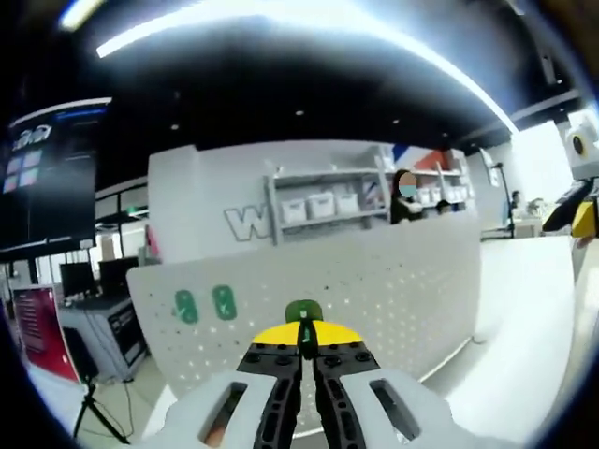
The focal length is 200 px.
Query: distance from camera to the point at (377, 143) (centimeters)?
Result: 321.9 cm
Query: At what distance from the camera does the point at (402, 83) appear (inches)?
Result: 71.9 in
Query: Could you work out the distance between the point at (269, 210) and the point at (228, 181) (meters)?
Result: 0.709 m
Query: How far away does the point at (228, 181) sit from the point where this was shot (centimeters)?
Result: 259.5 cm
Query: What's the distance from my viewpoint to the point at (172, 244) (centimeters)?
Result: 217.2 cm
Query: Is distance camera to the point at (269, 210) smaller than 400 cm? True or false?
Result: True
